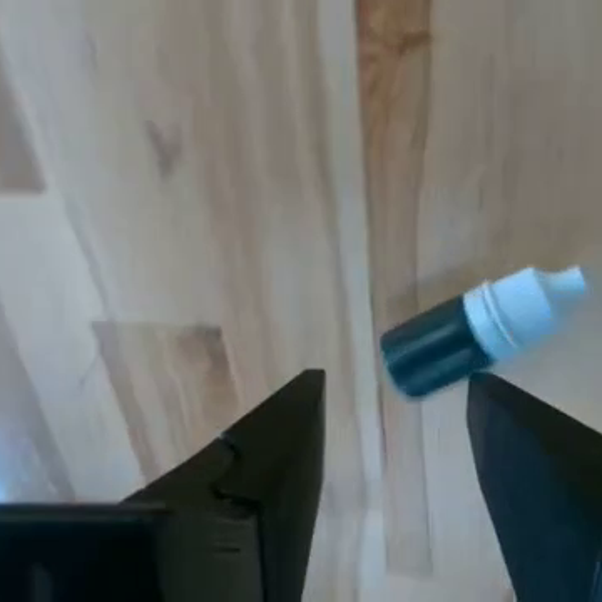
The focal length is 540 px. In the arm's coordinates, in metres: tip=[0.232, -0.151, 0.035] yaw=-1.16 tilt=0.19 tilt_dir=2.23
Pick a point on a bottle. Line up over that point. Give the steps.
Bottle: at (492, 323)
Where the gripper would land: (417, 345)
Gap right in the picture ≈ 0.017 m
Gap up in the picture ≈ 0.007 m
Picture right, in the arm's axes = (cos(yaw), sin(yaw)) = (cos(-1.16), sin(-1.16)) = (0.399, -0.917)
Picture up, in the arm's axes = (-sin(yaw), cos(yaw)) = (0.917, 0.399)
Move = gap right * picture right + gap up * picture up = 0.017 * (0.399, -0.917) + 0.007 * (0.917, 0.399) = (0.013, -0.013) m
New position = tip + move = (0.232, -0.151) + (0.013, -0.013) = (0.245, -0.164) m
Length of the move = sqrt(0.013^2 + (-0.013)^2) = 0.018 m
Lined up already (within 0.02 m)? 0.018 < 0.02, so yes
